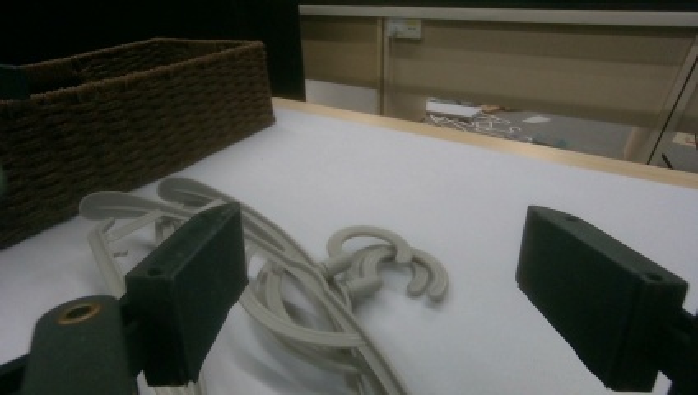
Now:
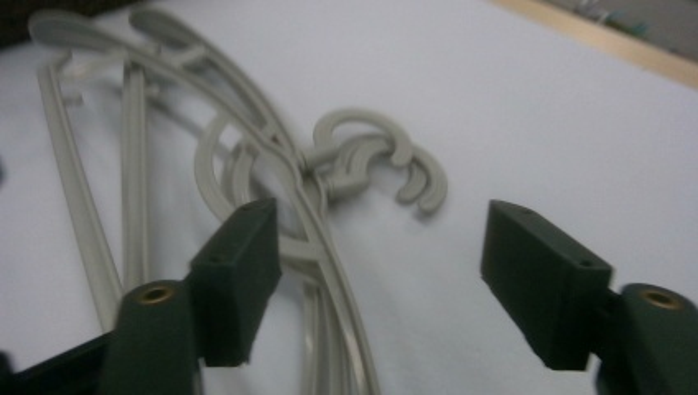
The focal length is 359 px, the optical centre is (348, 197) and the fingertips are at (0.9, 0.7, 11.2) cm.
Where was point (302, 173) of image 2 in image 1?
[325, 279]
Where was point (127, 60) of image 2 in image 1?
[160, 216]
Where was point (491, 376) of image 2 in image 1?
out of view
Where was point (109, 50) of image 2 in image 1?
[144, 212]
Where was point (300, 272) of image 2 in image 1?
[340, 363]
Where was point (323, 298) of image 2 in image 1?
[366, 383]
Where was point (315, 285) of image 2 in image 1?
[356, 373]
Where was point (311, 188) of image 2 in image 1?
[336, 292]
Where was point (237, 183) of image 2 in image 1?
[270, 299]
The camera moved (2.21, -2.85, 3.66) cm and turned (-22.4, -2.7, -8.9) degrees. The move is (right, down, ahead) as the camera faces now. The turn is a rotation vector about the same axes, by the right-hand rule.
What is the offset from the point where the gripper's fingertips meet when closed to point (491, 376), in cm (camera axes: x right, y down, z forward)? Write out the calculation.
Same point in image 1: out of view, so can't triangulate
Estimated depth ≈ 17.5 cm
Right of the camera = (x − centre x) × depth ÷ focal length = (491 − 348) × 17.5 ÷ 359 = 7.0 cm
Down from the camera = (y − centre y) × depth ÷ focal length = (376 − 197) × 17.5 ÷ 359 = 8.7 cm
From the fingertips = (right, down, depth) − fingertips = (7.0, 8.7, 17.5) − (0.9, 0.7, 11.2) = (6.1, 8.0, 6.3) cm
Is that point where the fingertips would close? no
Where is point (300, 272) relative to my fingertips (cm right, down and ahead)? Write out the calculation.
Same point in image 1: (340, 363)
Lens distortion: small
With the camera's turn undone = (340, 363) rotated by (22.4, 2.7, 8.9) degrees = (344, 211)
Shift in y = 211 − 272 = -61 px
Pixels from centre = 211 − 197 = 14 px
Depth = (focal length × move down − pixels from centre × move ahead) ÷ shift = (359 × (-2.85) − 14 × 3.66) ÷ (-61) = (-1023.15 − 51.24) ÷ (-61) = -1074.39 ÷ (-61) = 17.6 cm
Right of the camera = (x − centre x) × depth ÷ focal length = (300 − 348) × 17.6 ÷ 359 = -2.4 cm
Down from the camera = (y − centre y) × depth ÷ focal length = (272 − 197) × 17.6 ÷ 359 = 3.7 cm
From the fingertips = (right, down, depth) − fingertips = (-2.4, 3.7, 17.6) − (0.9, 0.7, 11.2) = (-3.3, 3.0, 6.4) cm
Is that point where the fingertips would close? no
